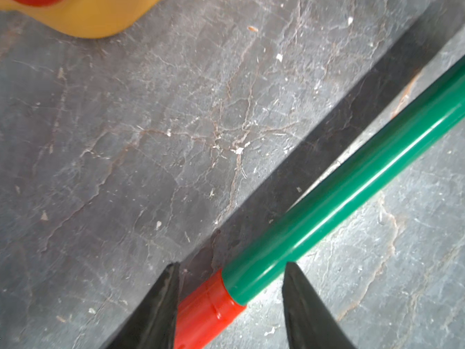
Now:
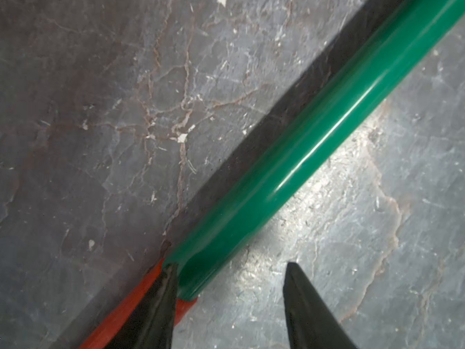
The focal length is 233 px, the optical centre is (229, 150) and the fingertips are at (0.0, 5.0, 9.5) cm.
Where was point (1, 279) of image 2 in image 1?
[83, 245]
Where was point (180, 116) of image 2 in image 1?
[240, 134]
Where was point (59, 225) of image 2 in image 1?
[136, 207]
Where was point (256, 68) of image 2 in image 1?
[299, 107]
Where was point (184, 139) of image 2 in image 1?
[240, 151]
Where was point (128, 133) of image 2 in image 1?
[200, 142]
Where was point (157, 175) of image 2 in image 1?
[217, 176]
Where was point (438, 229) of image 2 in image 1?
[425, 243]
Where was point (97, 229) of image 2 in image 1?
[165, 213]
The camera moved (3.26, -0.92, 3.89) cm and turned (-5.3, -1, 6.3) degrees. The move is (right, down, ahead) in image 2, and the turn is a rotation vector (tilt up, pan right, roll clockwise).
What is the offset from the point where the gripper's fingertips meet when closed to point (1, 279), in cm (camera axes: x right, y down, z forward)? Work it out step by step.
Match in image 1: (83, 245)
Lens distortion: small
With the camera's turn undone = (83, 245) rotated by (5.3, 1, -6.3) degrees = (103, 234)
Parallax in x = 103 − 1 = 102 px
Pixels from centre = 103 − 229 = -126 px
Depth = (focal length × move right − pixels from centre × move ahead) / parallax = (233 × 3.26 − (-126) × 3.89) / 102 = (759.58 − (-490.14)) / 102 = 1249.72 / 102 = 12.3 cm
Right of the camera ≈ -12.1 cm
Down from the camera ≈ 6.4 cm
From the fingertips = (right, down, depth) − fingertips = (-12.1, 6.4, 12.3) − (0.0, 5.0, 9.5) = (-12.1, 1.4, 2.8) cm
Between the fingers? no
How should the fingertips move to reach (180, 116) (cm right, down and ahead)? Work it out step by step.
Match in image 1: (240, 134)
Lens distortion: small
With the camera's turn undone = (240, 134) rotated by (5.3, 1, -6.3) degrees = (241, 111)
Parallax in x = 241 − 180 = 61 px
Pixels from centre = 241 − 229 = 12 px
Depth = (focal length × move right − pixels from centre × move ahead) / parallax = (233 × 3.26 − 12 × 3.89) / 61 = (759.58 − 46.68) / 61 = 712.9 / 61 = 11.7 cm
Right of the camera = (x − centre x) × depth / focal length = (180 − 229) × 11.7 / 233 = -2.5 cm
Down from the camera = (y − centre y) × depth / focal length = (116 − 150) × 11.7 / 233 = -1.7 cm
From the fingertips = (right, down, depth) − fingertips = (-2.5, -1.7, 11.7) − (0.0, 5.0, 9.5) = (-2.5, -6.7, 2.2) cm
Between the fingers? no
